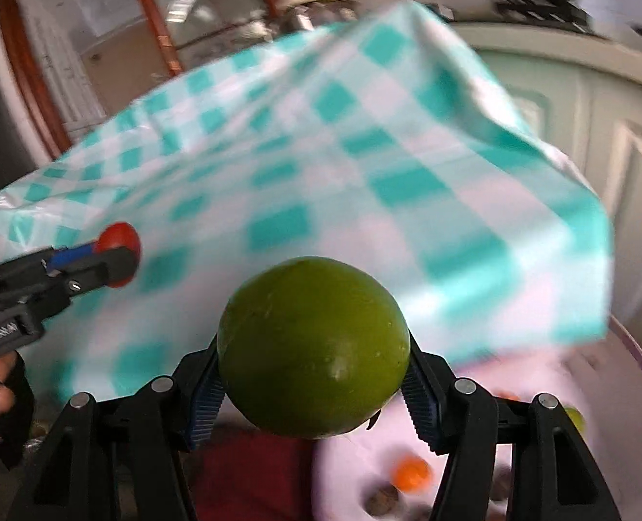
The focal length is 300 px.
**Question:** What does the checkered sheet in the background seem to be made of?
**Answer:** It looks like thin, shiny plastic or a plastic-coated fabric.

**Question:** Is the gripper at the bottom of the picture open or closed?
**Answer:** It is partly open, with its jaws spread around a round green fruit.

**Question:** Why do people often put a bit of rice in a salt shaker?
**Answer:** The rice helps absorb moisture so the salt doesn't clump.

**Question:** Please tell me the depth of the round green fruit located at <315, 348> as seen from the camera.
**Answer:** About 75 millimetres.

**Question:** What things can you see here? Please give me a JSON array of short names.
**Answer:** ["round green fruit", "black gripper", "second black gripper", "round red object", "checkered sheet", "small orange object", "small dark round objects", "pale pink surface", "dark red material", "pale green panelled furniture"]

